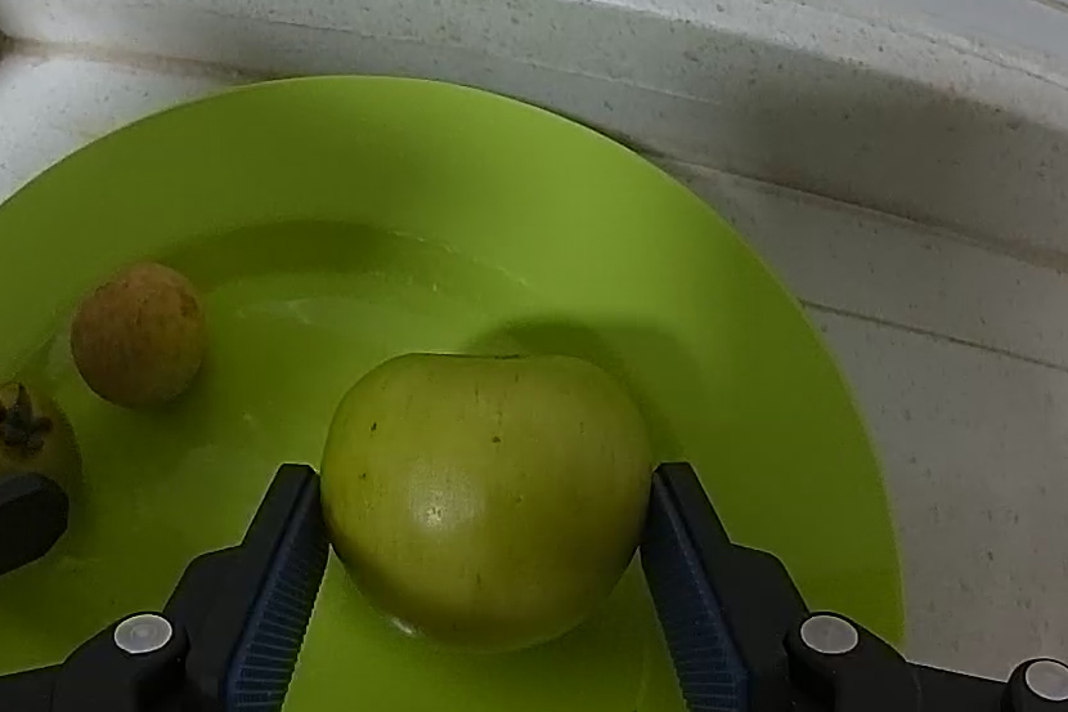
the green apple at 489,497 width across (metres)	0.046
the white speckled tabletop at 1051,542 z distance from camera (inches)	5.2
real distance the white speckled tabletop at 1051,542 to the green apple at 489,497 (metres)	0.129
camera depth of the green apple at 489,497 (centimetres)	9.8
